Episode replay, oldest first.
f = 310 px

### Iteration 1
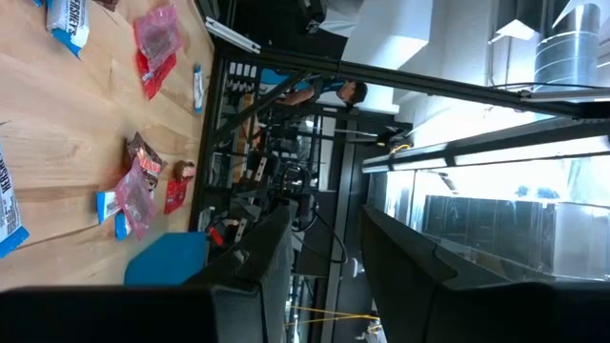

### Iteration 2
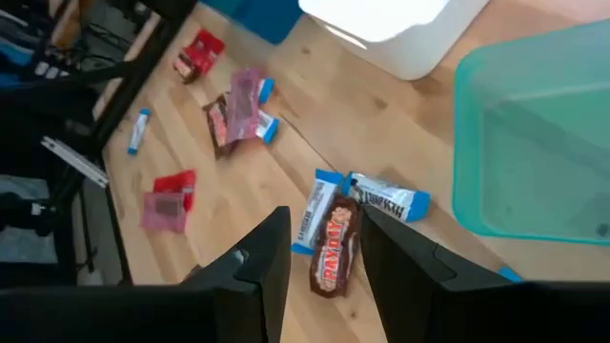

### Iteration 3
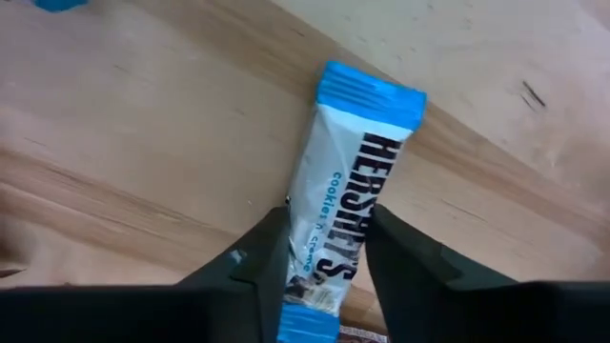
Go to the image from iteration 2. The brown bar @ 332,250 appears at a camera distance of 11 inches.
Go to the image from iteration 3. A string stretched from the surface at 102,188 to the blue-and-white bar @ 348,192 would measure 3 inches.
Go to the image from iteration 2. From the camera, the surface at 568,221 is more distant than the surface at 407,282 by 5 inches.
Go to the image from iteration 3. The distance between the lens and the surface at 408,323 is 3 inches.
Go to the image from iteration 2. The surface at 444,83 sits 10 inches from the camera.
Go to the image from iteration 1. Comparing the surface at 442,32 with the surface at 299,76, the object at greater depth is the surface at 442,32.
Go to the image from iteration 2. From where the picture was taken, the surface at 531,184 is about 8 inches away.
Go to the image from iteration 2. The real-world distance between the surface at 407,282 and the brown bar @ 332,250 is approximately 8 inches.
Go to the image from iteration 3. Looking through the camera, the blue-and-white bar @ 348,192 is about 4 inches away.
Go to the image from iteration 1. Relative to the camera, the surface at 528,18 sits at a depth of 81 inches.
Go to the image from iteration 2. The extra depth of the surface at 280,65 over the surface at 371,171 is 3 inches.
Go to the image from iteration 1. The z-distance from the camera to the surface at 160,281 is 16 inches.
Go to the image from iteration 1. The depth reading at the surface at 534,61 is 77 inches.
